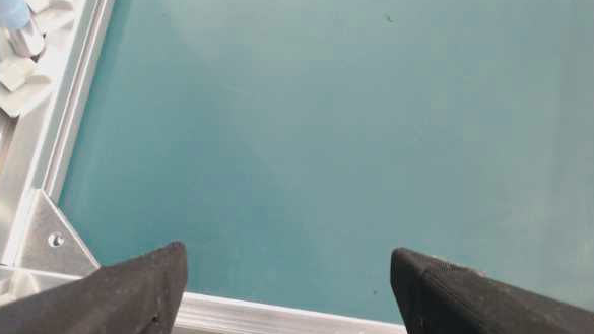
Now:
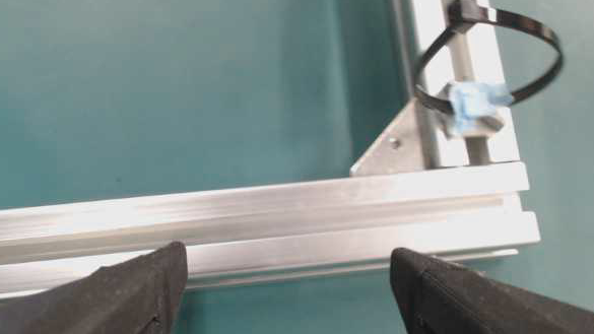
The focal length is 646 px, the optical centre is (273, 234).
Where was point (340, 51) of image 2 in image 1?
out of view
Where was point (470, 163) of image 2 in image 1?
out of view
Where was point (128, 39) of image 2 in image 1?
[406, 151]
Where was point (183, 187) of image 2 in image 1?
hidden
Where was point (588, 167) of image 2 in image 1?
out of view
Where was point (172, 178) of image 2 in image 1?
hidden
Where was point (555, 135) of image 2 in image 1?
out of view
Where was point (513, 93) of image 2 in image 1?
out of view
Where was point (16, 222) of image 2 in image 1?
[294, 323]
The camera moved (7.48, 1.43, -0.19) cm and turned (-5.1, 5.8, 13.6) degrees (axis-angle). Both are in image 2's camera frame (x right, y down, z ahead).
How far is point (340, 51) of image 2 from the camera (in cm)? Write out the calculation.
Match in image 1: out of view, so can't triangulate
Depth by eye: about 26.6 cm
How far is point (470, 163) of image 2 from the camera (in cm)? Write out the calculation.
Match in image 1: out of view, so can't triangulate
Depth by eye: about 22.8 cm
